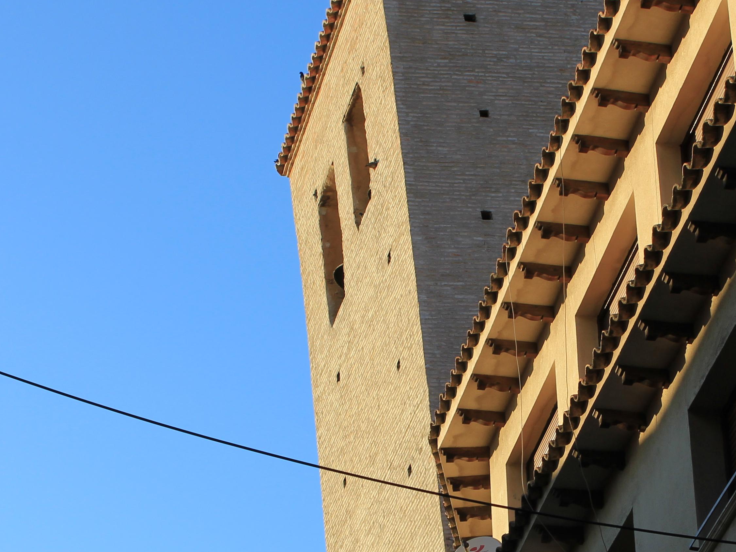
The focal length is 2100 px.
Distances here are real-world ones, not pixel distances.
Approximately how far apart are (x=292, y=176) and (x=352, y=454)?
6947 mm

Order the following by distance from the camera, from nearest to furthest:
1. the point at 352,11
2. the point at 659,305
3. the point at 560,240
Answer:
the point at 659,305 < the point at 560,240 < the point at 352,11

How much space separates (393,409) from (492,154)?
3.57m

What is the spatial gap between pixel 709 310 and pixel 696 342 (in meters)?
0.28

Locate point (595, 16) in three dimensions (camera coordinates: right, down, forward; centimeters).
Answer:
(309, -353, 2863)

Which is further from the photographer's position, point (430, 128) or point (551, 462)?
point (430, 128)

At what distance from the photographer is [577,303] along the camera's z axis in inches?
714

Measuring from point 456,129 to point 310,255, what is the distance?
5.16 metres

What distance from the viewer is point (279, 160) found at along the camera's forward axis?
33094 millimetres

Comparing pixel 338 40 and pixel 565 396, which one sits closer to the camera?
pixel 565 396

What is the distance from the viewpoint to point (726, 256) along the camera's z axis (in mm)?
13890

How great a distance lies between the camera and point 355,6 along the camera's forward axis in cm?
2923

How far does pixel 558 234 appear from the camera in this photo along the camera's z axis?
18.2m

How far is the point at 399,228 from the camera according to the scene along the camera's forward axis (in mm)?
25593

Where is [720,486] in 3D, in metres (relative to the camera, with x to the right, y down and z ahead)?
(2.36, 1.41, 13.91)

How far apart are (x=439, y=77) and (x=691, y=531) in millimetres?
13869

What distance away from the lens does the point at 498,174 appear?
25988mm

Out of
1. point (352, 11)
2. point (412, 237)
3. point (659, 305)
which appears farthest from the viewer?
point (352, 11)

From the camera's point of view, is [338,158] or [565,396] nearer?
[565,396]

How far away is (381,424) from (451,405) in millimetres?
4905

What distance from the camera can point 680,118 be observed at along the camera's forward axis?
642 inches

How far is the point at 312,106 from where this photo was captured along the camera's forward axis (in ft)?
103

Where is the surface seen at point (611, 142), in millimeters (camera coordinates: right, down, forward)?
(2011, -1101, 17327)
